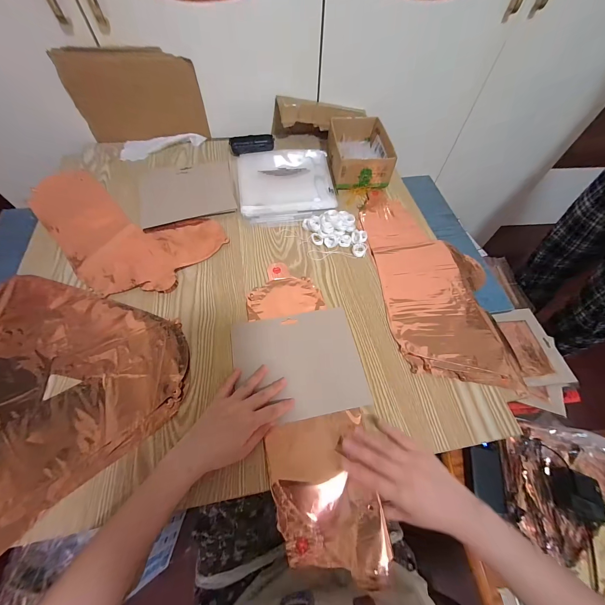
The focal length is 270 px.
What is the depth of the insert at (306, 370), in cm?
41.5
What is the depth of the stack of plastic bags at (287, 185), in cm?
61.6
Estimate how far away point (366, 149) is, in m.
0.619
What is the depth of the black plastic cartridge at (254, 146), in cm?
68.1
